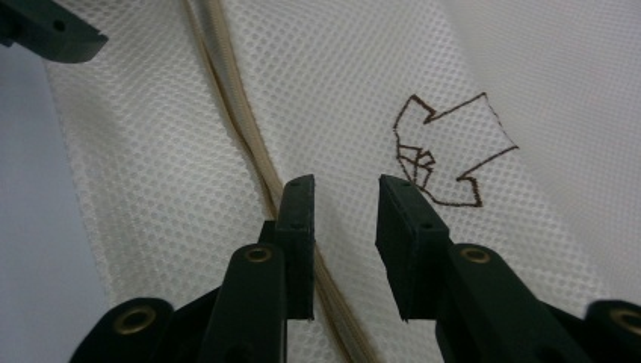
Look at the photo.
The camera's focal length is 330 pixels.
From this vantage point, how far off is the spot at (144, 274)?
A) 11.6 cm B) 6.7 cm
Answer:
A)
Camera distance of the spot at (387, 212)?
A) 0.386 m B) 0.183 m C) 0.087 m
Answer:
C)
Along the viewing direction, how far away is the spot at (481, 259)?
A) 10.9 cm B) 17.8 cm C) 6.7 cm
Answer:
C)
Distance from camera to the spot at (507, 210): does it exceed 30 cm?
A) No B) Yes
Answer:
A)
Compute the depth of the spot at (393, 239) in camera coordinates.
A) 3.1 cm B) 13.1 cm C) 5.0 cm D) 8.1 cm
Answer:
D)
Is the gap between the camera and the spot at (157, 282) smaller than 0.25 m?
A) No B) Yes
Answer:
B)
